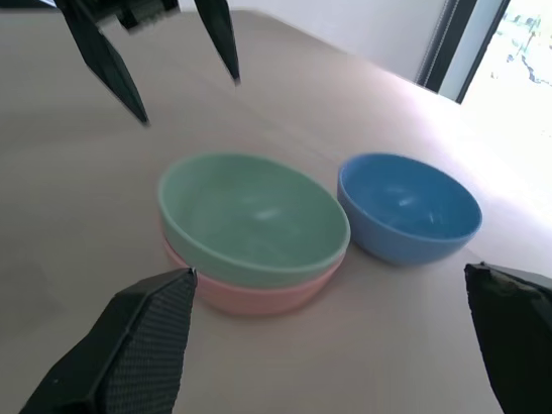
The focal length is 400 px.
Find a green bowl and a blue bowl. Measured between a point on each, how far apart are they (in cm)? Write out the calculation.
Green bowl: at (245, 219), depth ≈ 32.4 cm
Blue bowl: at (412, 216), depth ≈ 38.0 cm
Difference in the image plane ≈ 15.2 cm
Depth difference = 38.0 - 32.4 = 5.6 cm
Straight-line distance = sqrt(difference in the image plane^2 + depth difference^2) = sqrt(15.2^2 + 5.6^2) = 16.2 cm
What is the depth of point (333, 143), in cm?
49.0
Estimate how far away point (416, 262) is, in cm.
32.4
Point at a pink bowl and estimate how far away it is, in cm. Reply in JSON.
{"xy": [236, 300], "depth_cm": 25.2}
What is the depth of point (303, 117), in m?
0.53
